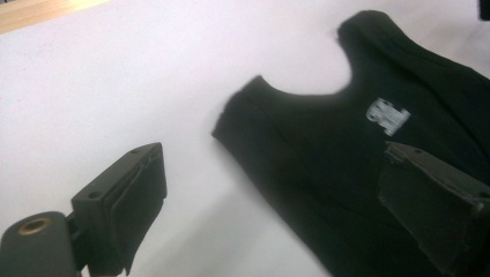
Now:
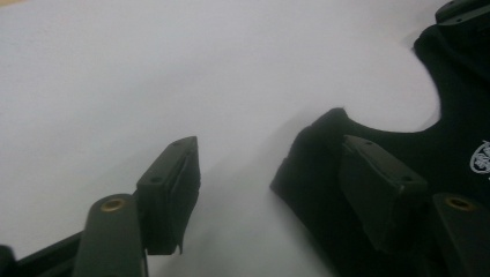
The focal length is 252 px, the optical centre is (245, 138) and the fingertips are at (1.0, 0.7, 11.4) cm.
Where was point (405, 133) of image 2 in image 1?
[319, 96]
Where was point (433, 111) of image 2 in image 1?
[345, 80]
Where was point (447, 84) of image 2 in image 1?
[360, 62]
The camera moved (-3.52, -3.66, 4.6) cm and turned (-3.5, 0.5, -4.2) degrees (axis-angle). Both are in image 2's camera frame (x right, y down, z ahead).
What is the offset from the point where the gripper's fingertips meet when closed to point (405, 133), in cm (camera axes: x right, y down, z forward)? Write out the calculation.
Same point in image 1: (319, 96)
Lens distortion: small
Without the rotation = (319, 96) rotated by (3.5, -0.5, 4.2) degrees = (321, 86)
Shift in x = 321 - 405 = -84 px
Pixels from centre = 321 - 245 = 76 px
Depth = (focal length × move right - pixels from centre × move ahead) / shift = (252 × (-3.52) - 76 × 4.6) / (-84) = (-887.04 - 349.6) / (-84) = -1236.64 / (-84) = 14.7 cm
Right of the camera = (x - centre x) × depth / focal length = (405 - 245) × 14.7 / 252 = 9.3 cm
Down from the camera = (y - centre y) × depth / focal length = (133 - 138) × 14.7 / 252 = -0.3 cm
From the fingertips = (right, down, depth) - fingertips = (9.3, -0.3, 14.7) - (1.0, 0.7, 11.4) = (8.3, -1.0, 3.3) cm
Between the fingers? no
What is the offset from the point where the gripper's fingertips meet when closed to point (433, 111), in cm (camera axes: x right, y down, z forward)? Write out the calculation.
Same point in image 1: (345, 80)
Lens distortion: small
Without the rotation = (345, 80) rotated by (3.5, -0.5, 4.2) degrees = (349, 71)
Shift in x = 349 - 433 = -84 px
Pixels from centre = 349 - 245 = 104 px
Depth = (focal length × move right - pixels from centre × move ahead) / shift = (252 × (-3.52) - 104 × 4.6) / (-84) = (-887.04 - 478.4) / (-84) = -1365.44 / (-84) = 16.3 cm
Right of the camera ≈ 12.4 cm
Down from the camera ≈ -1.8 cm
From the fingertips = (right, down, depth) - fingertips = (12.4, -1.8, 16.3) - (1.0, 0.7, 11.4) = (11.4, -2.5, 4.9) cm
Between the fingers? no
